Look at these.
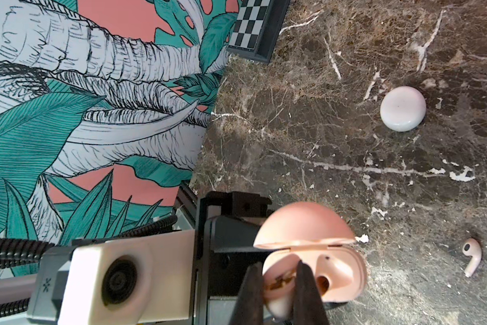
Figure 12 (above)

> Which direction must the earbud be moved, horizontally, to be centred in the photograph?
left
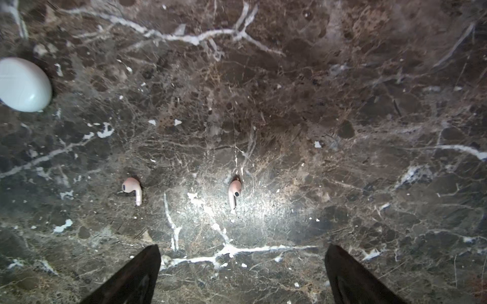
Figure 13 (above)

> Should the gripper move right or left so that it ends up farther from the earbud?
right
